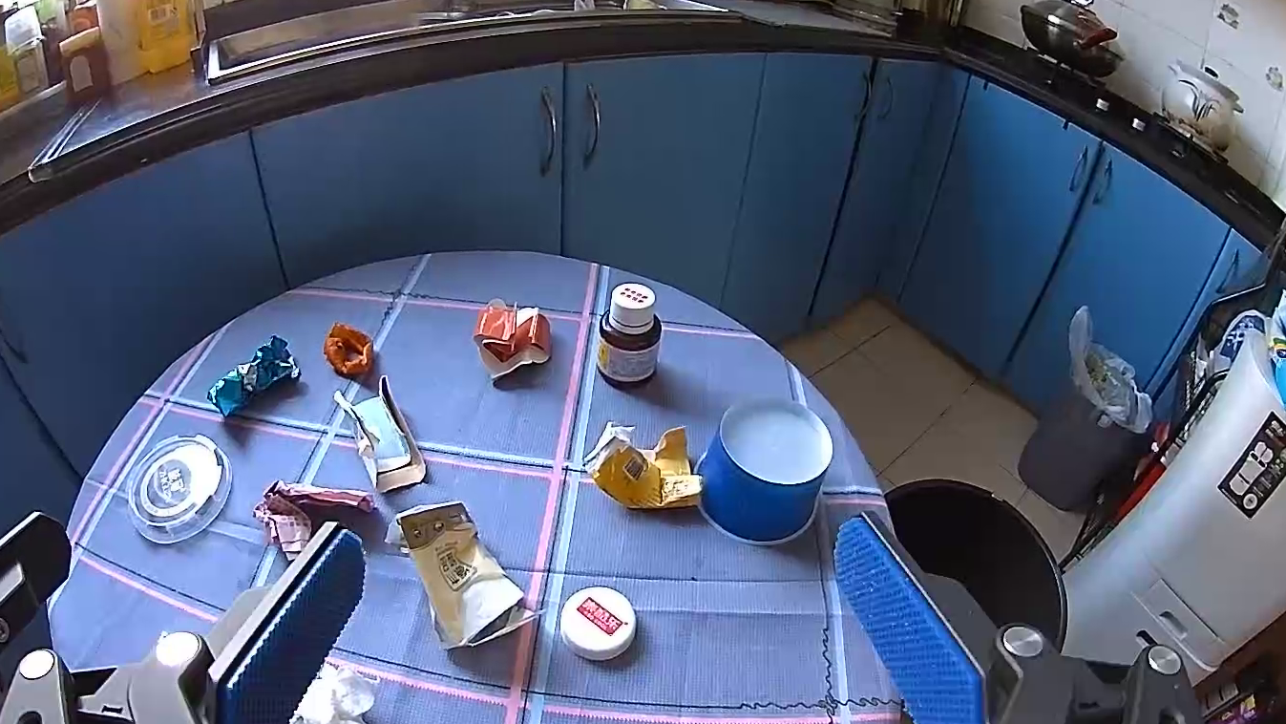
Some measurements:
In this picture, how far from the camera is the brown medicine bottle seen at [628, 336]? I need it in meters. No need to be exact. It's about 0.40 m away.
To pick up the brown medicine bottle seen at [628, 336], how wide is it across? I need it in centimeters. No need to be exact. About 4 cm, judging by the image.
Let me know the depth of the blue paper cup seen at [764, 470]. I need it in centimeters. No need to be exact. Looks like 31 cm.
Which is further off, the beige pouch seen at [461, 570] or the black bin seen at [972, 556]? The black bin, by depth.
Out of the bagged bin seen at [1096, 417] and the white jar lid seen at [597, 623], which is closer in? Pretty sure it's the white jar lid.
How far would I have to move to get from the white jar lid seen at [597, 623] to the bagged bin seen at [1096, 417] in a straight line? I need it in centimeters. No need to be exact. roughly 120 cm
